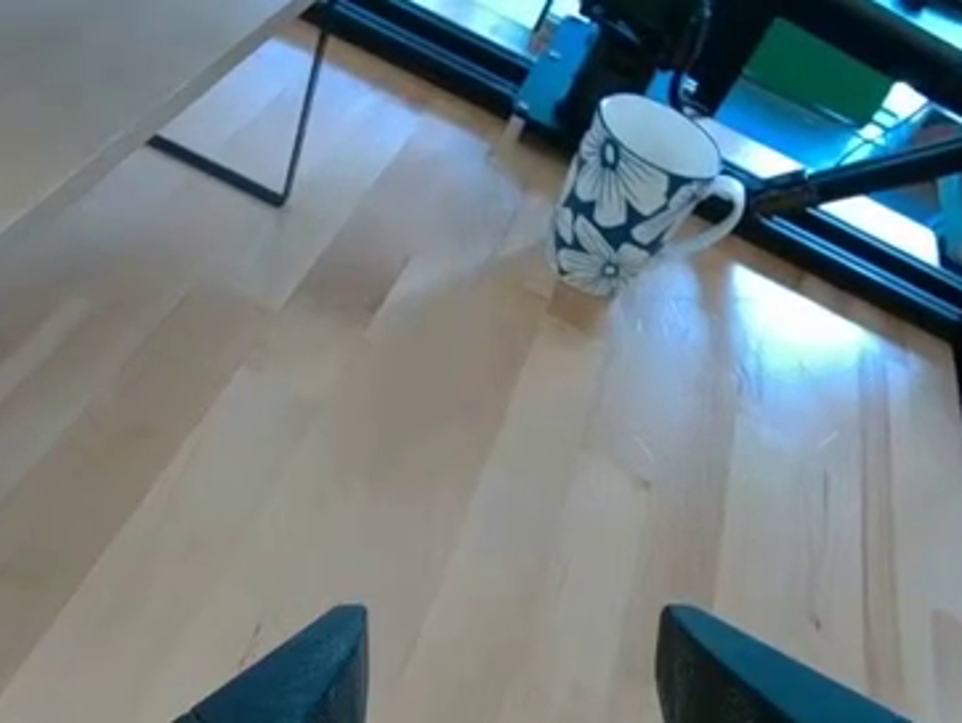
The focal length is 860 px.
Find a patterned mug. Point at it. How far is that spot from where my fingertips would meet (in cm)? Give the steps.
Where the fingertips would meet: pixel (509, 637), depth ~ 11.0 cm
Patterned mug: pixel (644, 168), depth ~ 51.8 cm
Forward = object depth - fingertip depth = 51.8 - 11.0 = 40.8 cm
Right of the fingertips ~ 11.9 cm
Down from the fingertips ~ -21.1 cm
Distance = sqrt(forward**2 + right**2 + down**2) = sqrt(40.8**2 + 11.9**2 + (-21.1)**2) = 47.4 cm
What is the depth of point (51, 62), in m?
0.317
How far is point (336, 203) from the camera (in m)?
0.568
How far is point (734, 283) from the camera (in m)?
0.673
